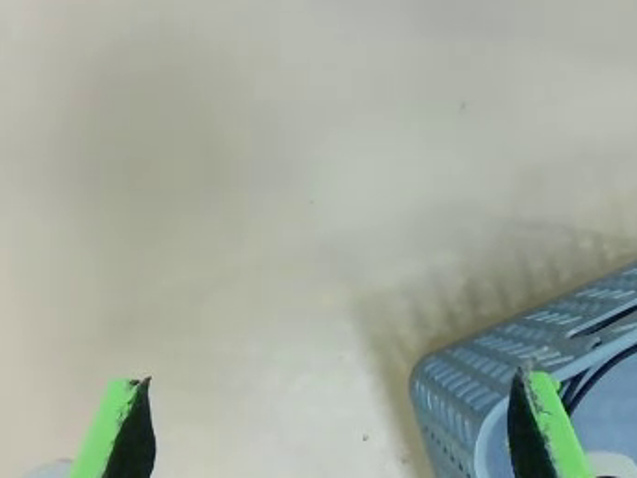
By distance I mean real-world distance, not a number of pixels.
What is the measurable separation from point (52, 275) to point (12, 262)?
0.023 metres

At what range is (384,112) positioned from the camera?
34.8 centimetres

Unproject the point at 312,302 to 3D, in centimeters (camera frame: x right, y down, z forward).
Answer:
(-0.3, 3.3, 34.5)

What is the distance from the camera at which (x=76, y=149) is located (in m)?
0.325

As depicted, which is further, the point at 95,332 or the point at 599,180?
the point at 599,180

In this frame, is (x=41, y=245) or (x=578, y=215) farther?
(x=578, y=215)

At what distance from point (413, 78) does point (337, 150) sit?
0.058m

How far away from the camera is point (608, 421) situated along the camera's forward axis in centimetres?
36.9

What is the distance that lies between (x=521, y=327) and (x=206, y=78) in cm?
20.7

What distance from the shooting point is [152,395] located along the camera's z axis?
0.334 metres

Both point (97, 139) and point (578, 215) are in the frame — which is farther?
point (578, 215)

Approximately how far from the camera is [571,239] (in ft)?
1.199

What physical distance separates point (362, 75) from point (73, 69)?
0.500 feet

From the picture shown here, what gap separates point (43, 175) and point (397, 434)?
232 millimetres

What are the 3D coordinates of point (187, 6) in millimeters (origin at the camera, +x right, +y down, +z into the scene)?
(-69, -121, 331)

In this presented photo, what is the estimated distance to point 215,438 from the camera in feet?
1.111

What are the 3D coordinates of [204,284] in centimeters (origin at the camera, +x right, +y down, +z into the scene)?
(-5.8, 2.3, 33.6)

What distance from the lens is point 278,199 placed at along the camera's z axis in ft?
1.117

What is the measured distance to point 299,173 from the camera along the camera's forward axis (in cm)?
34.2

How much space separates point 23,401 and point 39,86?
0.165 meters

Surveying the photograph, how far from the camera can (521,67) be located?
1.176 feet
